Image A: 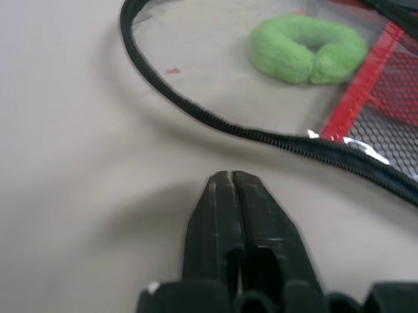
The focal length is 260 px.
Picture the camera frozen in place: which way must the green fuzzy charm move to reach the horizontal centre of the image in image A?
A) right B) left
B
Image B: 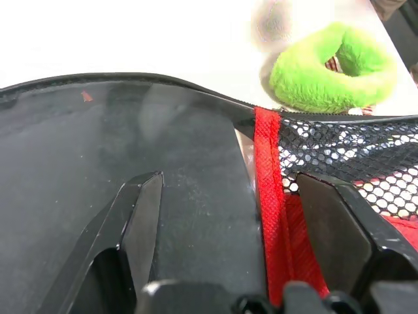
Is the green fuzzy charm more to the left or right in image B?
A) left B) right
B
